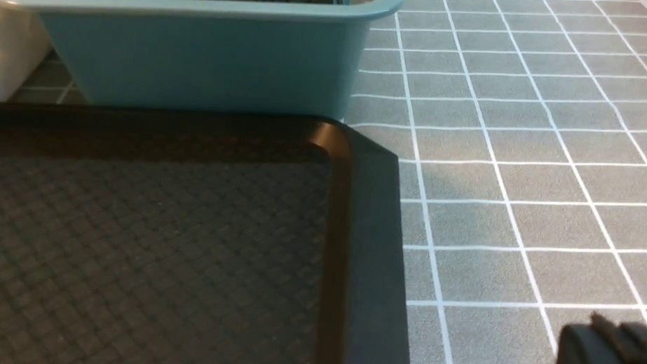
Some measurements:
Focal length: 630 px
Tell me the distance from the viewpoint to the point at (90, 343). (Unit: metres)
Approximately 0.273 metres
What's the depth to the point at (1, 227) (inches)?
Approximately 12.8 inches
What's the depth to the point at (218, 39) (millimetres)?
Approximately 357 millimetres
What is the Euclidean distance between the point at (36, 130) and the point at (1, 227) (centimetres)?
Approximately 8.3 centimetres
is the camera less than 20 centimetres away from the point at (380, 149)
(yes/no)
No
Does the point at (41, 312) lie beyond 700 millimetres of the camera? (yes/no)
No
